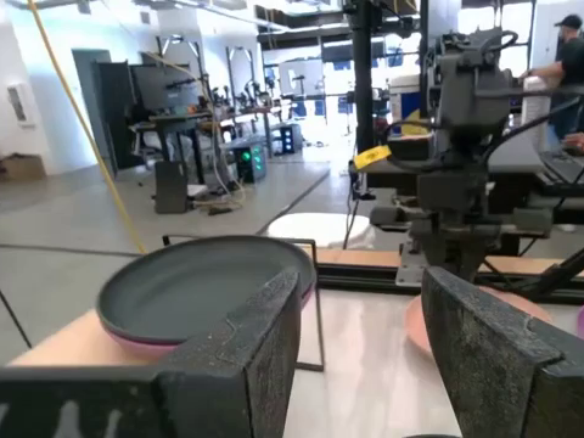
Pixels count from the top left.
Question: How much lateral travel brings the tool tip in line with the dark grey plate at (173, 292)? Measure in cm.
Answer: For the dark grey plate at (173, 292): 15.9 centimetres to the left.

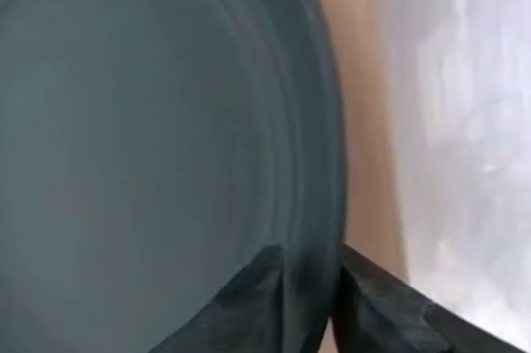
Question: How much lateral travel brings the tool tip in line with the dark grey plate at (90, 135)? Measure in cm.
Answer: For the dark grey plate at (90, 135): 6.7 centimetres to the left.

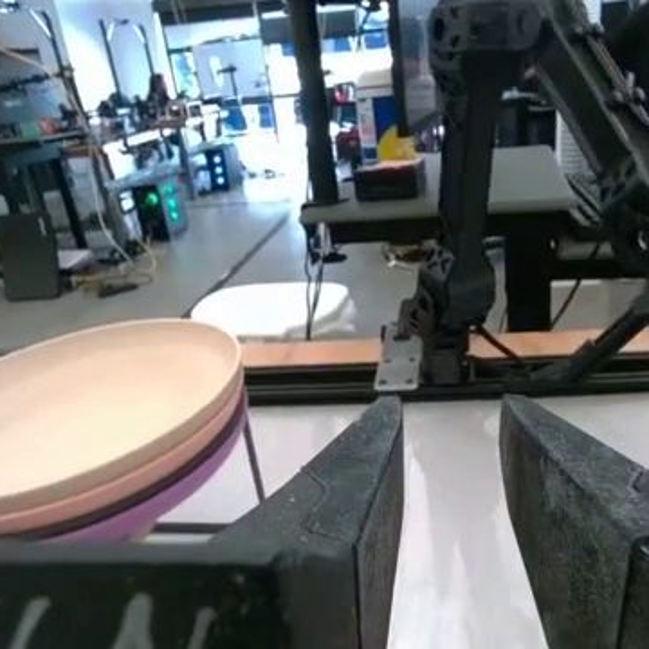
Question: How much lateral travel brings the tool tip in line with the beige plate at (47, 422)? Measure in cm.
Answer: For the beige plate at (47, 422): 22.2 centimetres to the left.

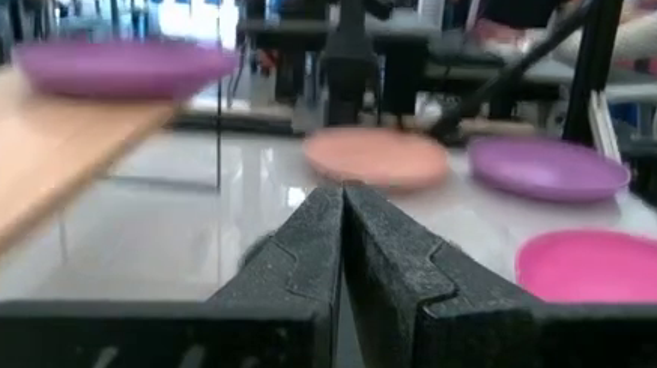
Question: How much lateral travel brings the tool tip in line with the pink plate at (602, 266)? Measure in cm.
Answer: For the pink plate at (602, 266): 26.0 centimetres to the right.

